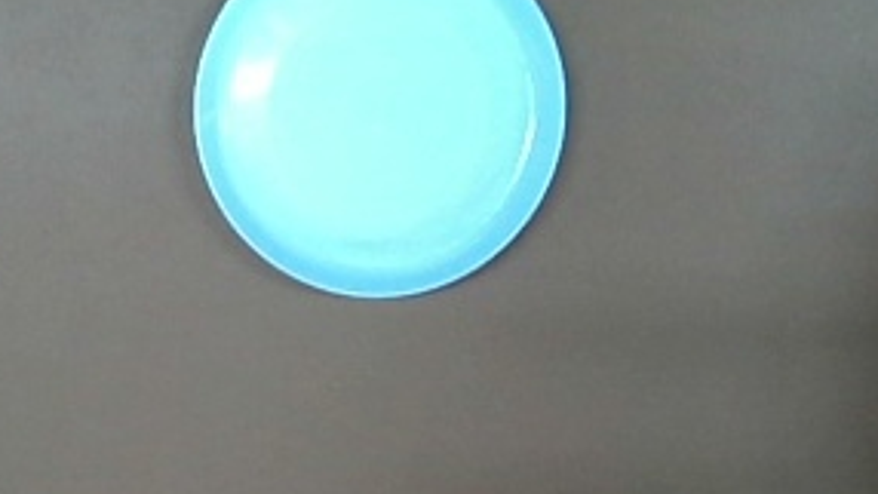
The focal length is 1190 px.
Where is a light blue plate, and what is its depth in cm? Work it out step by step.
Position in the image: (382, 72)
Edge pixels: (194, 108), (563, 108)
Apparent span = 563 − 194 = 369 px
True span ≈ 18.5 cm
Depth = focal length × true span ÷ apparent span = 1190 × 18.5 ÷ 369 = 59.7 cm
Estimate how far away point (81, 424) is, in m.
0.649
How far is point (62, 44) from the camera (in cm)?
61.2
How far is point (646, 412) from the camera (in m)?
0.634
